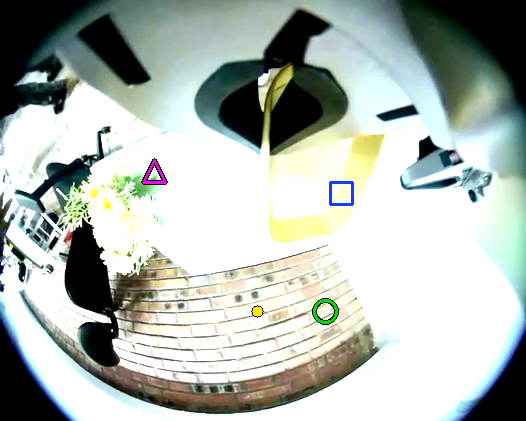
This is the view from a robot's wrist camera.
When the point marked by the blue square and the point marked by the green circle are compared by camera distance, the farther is the point marked by the green circle.
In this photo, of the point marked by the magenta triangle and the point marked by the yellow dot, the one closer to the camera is the point marked by the magenta triangle.
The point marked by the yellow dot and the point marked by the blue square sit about 58.6cm from each other.
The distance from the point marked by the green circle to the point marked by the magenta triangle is 79.7cm.
